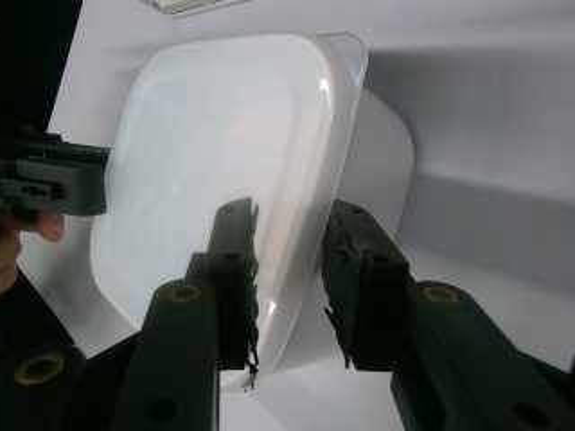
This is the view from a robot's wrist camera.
Where along the depth axis is point (x=185, y=99), counting from the camera? I need it in centimetres. Answer in a sentence.
That's 13.7 centimetres.
Find which of point (x=232, y=175) and point (x=439, y=196) lies farther from the camera. Answer in a sentence.
Point (x=439, y=196) is further.
am i right that point (x=182, y=230) is further from camera than point (x=236, y=325)
(Y/N)
Y.
what is distance of point (x=135, y=263) to the camera
I need it in centimetres. Tell me briefly.
About 14.5 centimetres from the camera.
From the camera, how far is point (x=9, y=257)? I need it in centimetres. Tell me briefly.
About 21.9 centimetres from the camera.
